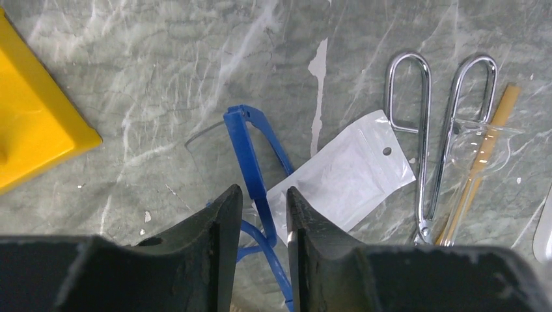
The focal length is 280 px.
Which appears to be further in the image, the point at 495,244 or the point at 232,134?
the point at 495,244

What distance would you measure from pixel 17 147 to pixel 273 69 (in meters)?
0.13

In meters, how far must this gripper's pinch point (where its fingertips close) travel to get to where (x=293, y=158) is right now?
0.03

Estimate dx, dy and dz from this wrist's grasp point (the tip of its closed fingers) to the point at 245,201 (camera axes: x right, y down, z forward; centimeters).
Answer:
(-1.3, 1.0, 2.6)

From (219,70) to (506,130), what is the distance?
0.20 meters

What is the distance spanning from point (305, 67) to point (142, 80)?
0.09 metres

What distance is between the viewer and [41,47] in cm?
13.6

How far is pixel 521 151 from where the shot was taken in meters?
0.20

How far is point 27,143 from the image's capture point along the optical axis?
0.13 m

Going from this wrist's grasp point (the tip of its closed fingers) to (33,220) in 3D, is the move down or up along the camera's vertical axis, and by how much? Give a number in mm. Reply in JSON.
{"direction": "down", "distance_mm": 18}

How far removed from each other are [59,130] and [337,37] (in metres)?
0.15

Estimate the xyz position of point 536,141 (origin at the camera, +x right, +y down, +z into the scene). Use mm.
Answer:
(188, -12, 201)

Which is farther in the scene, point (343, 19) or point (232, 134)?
point (343, 19)

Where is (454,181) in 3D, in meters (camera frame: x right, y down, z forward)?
(0.127, 0.017, 0.198)

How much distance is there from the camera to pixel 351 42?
0.16 metres

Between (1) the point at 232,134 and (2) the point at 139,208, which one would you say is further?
(2) the point at 139,208

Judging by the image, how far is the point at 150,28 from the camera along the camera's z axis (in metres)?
0.14

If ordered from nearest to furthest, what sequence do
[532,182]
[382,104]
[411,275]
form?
[411,275] < [382,104] < [532,182]

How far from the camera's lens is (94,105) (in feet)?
0.48

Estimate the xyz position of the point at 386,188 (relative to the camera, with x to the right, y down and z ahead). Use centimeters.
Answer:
(7.4, 2.1, 18.7)

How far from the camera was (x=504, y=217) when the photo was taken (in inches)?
8.46

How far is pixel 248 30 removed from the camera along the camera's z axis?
0.15m

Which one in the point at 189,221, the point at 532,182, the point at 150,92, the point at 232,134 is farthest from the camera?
the point at 532,182

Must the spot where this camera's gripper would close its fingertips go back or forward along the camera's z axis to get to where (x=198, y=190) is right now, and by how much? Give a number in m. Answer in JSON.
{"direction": "forward", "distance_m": 0.019}

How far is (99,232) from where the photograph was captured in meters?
0.17

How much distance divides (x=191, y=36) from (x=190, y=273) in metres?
0.13

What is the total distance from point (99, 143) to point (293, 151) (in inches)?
4.26
